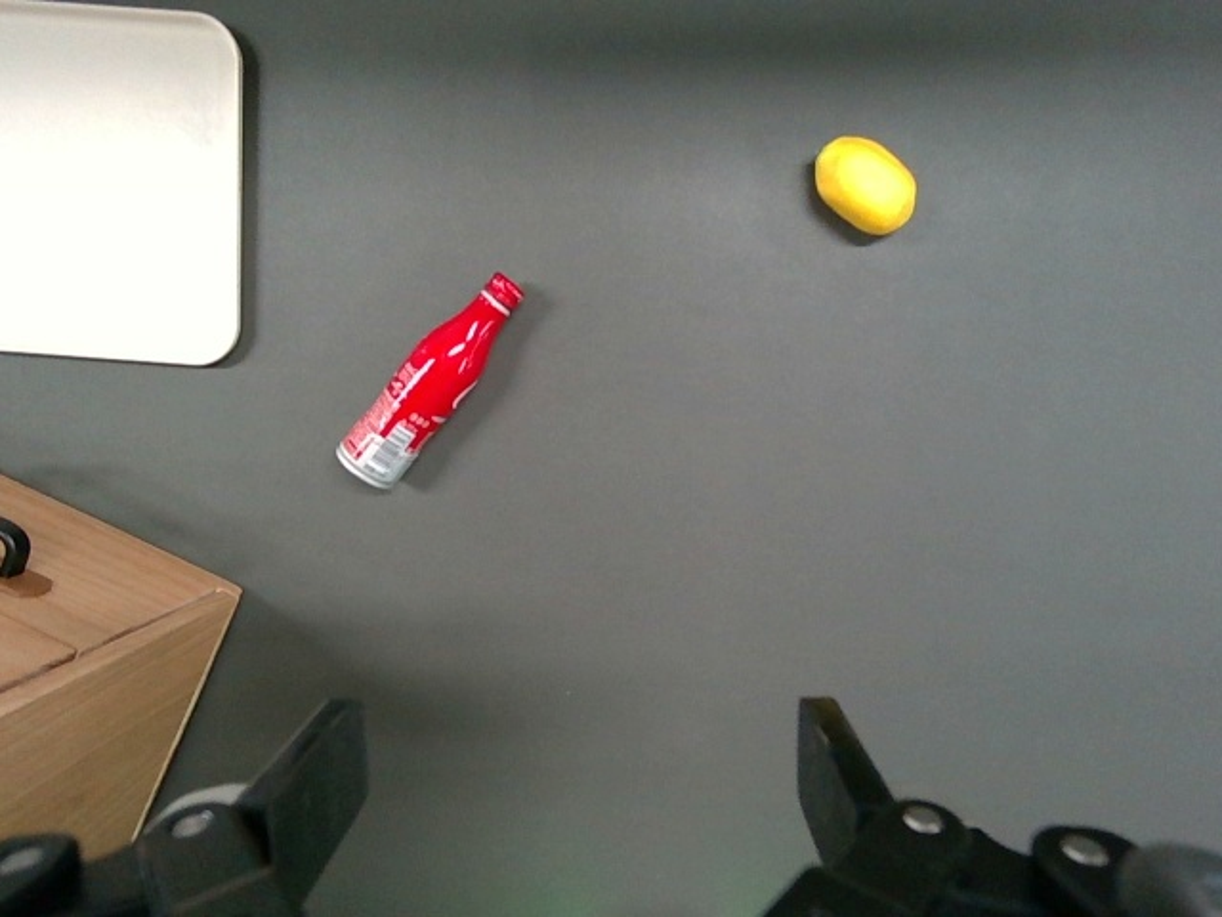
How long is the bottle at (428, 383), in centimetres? I'd put the bottle at (428, 383) at 18.8 centimetres.
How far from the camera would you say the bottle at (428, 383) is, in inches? Somewhere near 21.1 inches.
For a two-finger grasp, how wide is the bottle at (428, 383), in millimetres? Maybe 49 millimetres.
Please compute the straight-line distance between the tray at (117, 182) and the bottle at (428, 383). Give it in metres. That's roughly 0.307 metres.
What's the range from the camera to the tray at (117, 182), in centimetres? Around 57.5 centimetres.
